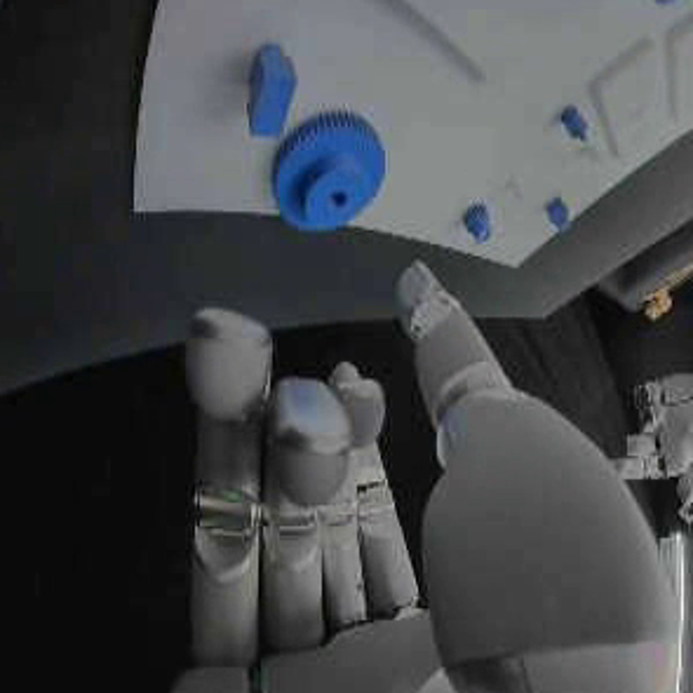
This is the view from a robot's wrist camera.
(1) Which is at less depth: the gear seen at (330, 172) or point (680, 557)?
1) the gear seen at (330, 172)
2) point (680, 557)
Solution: 1) the gear seen at (330, 172)
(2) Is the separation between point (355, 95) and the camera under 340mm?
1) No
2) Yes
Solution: 2) Yes
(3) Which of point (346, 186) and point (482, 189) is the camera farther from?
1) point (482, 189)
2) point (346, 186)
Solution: 1) point (482, 189)
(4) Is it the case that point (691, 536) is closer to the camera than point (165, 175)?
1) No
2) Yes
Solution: 1) No
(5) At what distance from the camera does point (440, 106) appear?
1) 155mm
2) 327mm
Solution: 1) 155mm
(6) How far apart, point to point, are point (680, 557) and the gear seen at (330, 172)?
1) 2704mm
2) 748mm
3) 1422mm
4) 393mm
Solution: 1) 2704mm
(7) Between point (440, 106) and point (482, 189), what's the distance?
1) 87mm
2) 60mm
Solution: 1) 87mm
